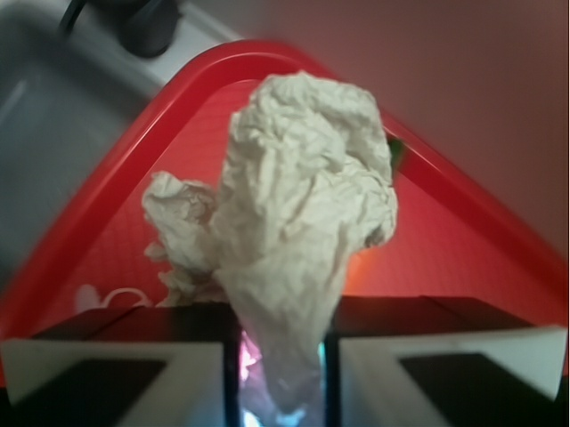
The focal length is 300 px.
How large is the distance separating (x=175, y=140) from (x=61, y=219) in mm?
74

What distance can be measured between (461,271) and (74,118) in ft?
0.882

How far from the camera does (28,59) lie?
0.556 feet

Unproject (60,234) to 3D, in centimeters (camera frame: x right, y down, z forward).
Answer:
(-10.9, 0.9, 14.5)

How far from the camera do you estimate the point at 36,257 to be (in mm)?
143

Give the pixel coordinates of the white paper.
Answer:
(303, 204)

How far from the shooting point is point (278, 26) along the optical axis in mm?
191

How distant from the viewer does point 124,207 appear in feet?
0.539

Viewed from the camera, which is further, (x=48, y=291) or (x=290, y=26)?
(x=290, y=26)

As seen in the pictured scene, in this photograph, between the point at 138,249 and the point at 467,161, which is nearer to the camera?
the point at 138,249

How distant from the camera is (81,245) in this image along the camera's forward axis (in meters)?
0.155

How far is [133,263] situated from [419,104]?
21.6 cm

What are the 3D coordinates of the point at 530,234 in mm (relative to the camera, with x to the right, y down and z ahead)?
(197, 13, 207)

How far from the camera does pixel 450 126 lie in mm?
206

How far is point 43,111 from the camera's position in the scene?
168 mm

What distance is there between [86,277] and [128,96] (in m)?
0.110

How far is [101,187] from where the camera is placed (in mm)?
152
